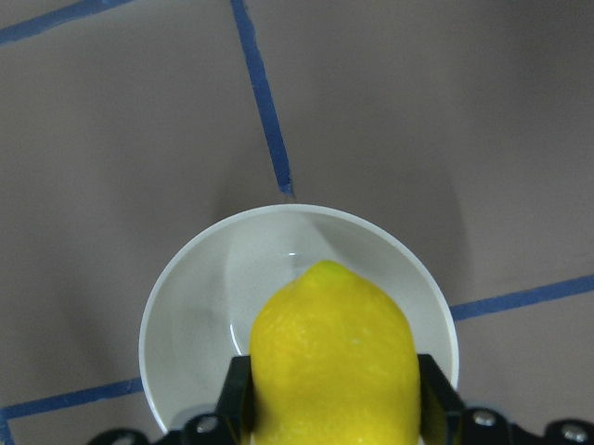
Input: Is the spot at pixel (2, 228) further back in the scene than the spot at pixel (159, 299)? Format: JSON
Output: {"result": true}
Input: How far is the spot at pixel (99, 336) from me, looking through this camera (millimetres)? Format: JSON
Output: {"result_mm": 289}
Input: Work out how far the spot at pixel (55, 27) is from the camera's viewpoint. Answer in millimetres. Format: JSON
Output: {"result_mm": 265}
